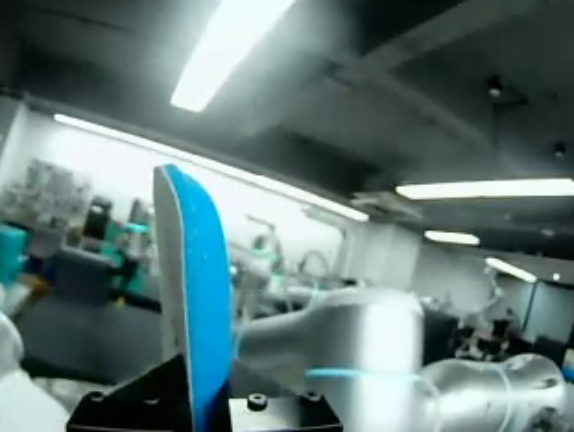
What's the camera depth reading for pixel column 76, row 290? Reply in plain English.
Answer: Roughly 2.13 metres from the viewpoint.
Identify the one closer to the camera: pixel column 181, row 36 or pixel column 71, row 113. Reply in plain English.
Answer: pixel column 181, row 36
I want to know how far pixel column 425, row 191 is from the camera. Reply in plain English.
Answer: It's about 4.38 metres away.
What distance separates pixel column 307, row 34 from the camera? Reply in plain English.
Answer: Roughly 2.90 metres from the viewpoint.
How far from pixel column 307, row 34 is pixel column 181, row 36? Reply in plain English.
Answer: Roughly 1.23 metres.
how far away is pixel column 2, row 30 from the camera in this shot
Reply in plain English.
Answer: Around 3.42 metres.
the depth at pixel column 67, row 202? Reply in plain English.
Answer: It's 4.47 metres away.
How far do you reckon pixel column 2, row 30 is from pixel column 71, row 113? Reply in plain English.
Answer: My estimate is 1.51 metres.
